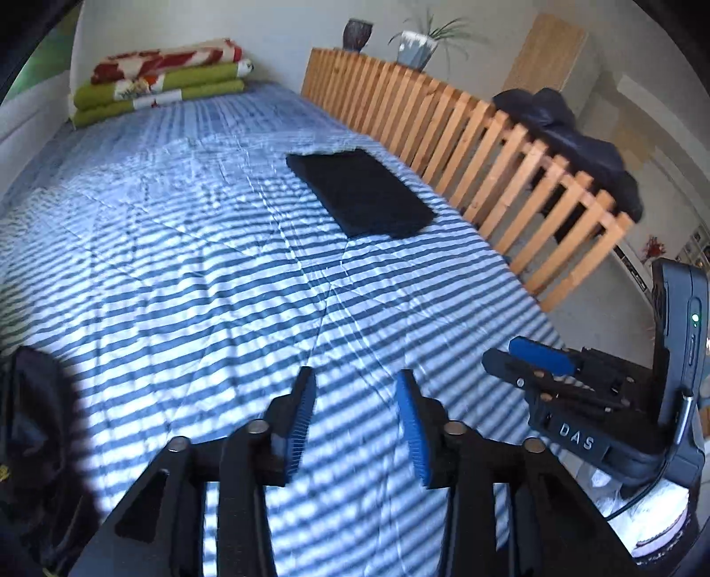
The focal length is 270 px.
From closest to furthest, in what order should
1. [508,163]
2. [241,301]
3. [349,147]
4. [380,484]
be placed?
[380,484] → [241,301] → [508,163] → [349,147]

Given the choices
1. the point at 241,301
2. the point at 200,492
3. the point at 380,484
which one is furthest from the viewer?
the point at 241,301

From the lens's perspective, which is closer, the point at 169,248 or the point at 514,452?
the point at 514,452

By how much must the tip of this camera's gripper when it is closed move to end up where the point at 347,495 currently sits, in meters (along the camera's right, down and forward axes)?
(-0.006, 0.149, 0.085)

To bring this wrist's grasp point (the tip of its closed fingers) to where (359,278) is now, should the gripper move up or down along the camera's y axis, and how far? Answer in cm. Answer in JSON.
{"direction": "up", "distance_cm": 6.8}

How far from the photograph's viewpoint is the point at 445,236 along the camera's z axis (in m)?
0.522

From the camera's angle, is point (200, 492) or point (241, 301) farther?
point (241, 301)

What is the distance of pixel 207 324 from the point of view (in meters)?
0.282

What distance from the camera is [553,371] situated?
0.158 metres

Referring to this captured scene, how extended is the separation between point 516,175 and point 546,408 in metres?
0.548

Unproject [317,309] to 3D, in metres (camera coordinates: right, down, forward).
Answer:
(-0.045, 0.009, 0.336)

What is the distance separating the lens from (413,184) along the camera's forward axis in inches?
24.31

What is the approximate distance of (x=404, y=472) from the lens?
242 millimetres

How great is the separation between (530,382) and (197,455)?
17.1cm

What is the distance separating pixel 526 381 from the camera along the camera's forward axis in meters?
0.138

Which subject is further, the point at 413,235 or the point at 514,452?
the point at 413,235

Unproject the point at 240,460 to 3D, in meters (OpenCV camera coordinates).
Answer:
(-0.034, 0.047, 0.066)

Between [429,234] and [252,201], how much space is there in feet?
1.090

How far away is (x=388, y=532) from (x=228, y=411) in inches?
7.91

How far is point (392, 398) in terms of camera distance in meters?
0.291

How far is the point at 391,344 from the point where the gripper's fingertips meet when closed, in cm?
21.0

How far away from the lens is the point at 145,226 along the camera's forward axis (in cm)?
33.4

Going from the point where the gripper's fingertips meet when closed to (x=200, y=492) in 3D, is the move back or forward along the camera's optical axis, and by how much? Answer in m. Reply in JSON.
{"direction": "back", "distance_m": 0.069}

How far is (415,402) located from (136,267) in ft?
1.267

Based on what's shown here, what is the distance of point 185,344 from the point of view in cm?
25.9

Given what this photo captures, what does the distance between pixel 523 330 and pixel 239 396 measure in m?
0.456

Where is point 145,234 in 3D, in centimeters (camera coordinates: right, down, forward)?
(-32.4, -10.5, 32.6)
